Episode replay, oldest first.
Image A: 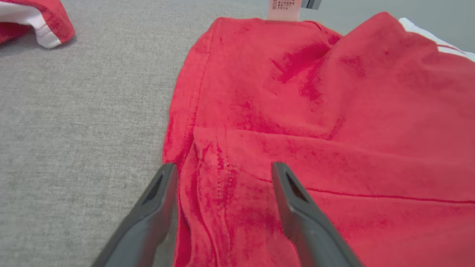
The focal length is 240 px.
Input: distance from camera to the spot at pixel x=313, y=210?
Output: around 7.6 cm
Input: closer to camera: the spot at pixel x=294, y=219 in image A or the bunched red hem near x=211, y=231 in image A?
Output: the spot at pixel x=294, y=219 in image A
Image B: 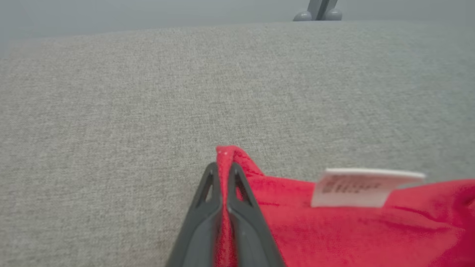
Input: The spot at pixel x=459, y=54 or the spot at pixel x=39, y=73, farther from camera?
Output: the spot at pixel x=459, y=54
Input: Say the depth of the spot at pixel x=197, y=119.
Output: around 14.3 cm
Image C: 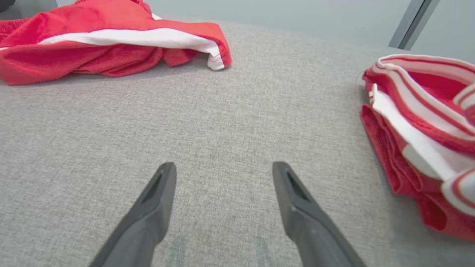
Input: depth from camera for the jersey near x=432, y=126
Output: around 16.0 cm
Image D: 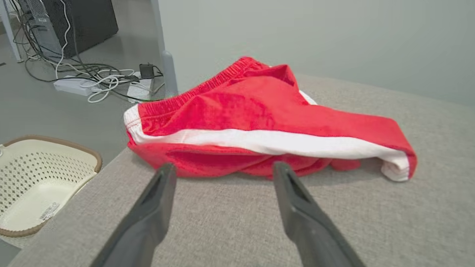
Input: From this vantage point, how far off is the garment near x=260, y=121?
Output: around 21.0 cm
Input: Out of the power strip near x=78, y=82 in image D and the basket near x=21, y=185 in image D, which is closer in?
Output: the basket
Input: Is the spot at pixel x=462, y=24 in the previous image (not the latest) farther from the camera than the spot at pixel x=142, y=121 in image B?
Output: yep
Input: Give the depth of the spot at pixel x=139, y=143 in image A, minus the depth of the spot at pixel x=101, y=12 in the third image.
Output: -10.6 cm
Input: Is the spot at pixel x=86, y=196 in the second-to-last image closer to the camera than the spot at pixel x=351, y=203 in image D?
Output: yep
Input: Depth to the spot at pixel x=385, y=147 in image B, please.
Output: around 13.8 cm
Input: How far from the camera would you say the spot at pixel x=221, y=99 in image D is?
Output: around 23.4 cm
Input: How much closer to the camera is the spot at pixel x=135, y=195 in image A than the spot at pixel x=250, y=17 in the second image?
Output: 38.9 cm
